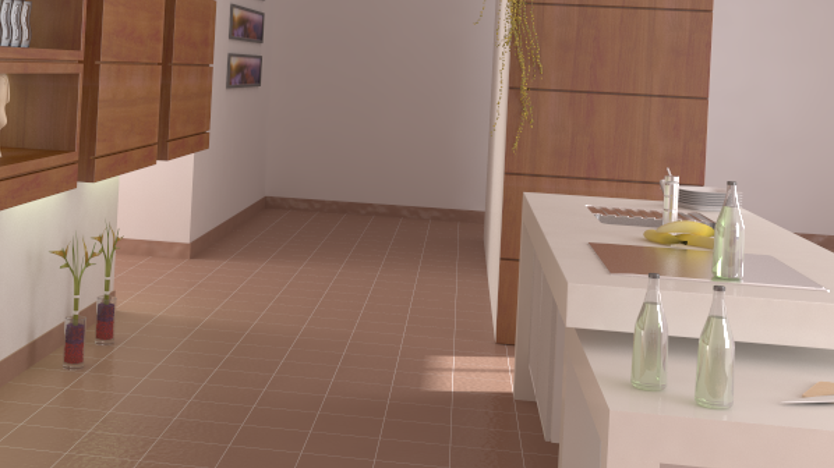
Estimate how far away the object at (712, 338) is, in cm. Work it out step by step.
Opposite edges: (717, 283), (714, 408)
Real size ≈ 24.1 cm
Size in the image = √((717 − 714)² + (408 − 283)²) = 125 px
Focal length ≈ 1240 px
Distance = focal length × real size ÷ size in the image = 1240 × 24.1 ÷ 125 = 239.1 cm
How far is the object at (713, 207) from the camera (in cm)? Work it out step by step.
Opposite edges: (678, 207), (747, 206)
Real size ≈ 25.9 cm
Size in the image = √((747 − 678)² + (207 − 206)²) = 69 px
Distance = focal length × real size ÷ size in the image = 1240 × 25.9 ÷ 69 = 465.4 cm
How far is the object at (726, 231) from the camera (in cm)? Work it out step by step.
Opposite edges: (731, 180), (726, 280)
Real size ≈ 23.9 cm
Size in the image = √((731 − 726)² + (280 − 180)²) = 100 px
Distance = focal length × real size ÷ size in the image = 1240 × 23.9 ÷ 100 = 296.4 cm
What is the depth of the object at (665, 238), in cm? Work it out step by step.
Opposite edges: (644, 235), (687, 239)
Real size ≈ 12.5 cm
Size in the image = √((687 − 644)² + (239 − 235)²) = 43 px
Distance = focal length × real size ÷ size in the image = 1240 × 12.5 ÷ 43 = 360.5 cm
